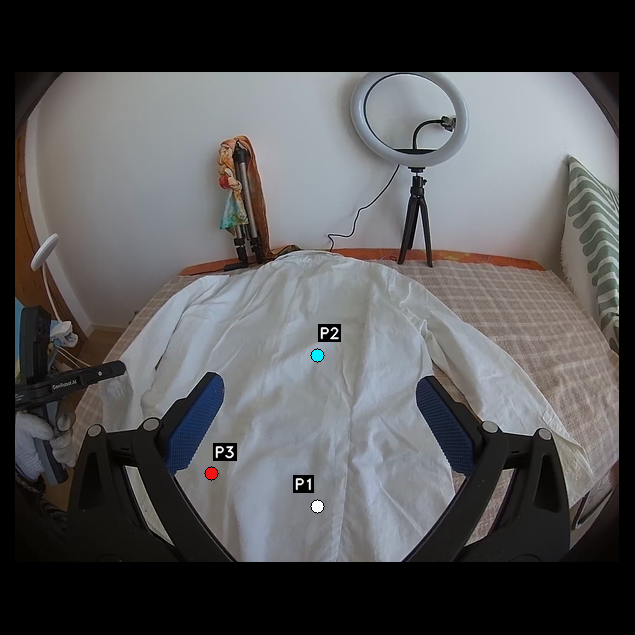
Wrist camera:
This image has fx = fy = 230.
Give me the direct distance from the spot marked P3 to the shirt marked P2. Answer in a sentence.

The direct distance between the spot marked P3 and the shirt marked P2 works out to 8.1 in.

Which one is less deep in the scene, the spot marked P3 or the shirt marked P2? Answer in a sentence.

Measured from the camera, the closer of the spot marked P3 and the shirt marked P2 is the spot marked P3.

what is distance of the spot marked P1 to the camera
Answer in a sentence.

In camera coordinates, the spot marked P1 has a depth of 6.3 in.

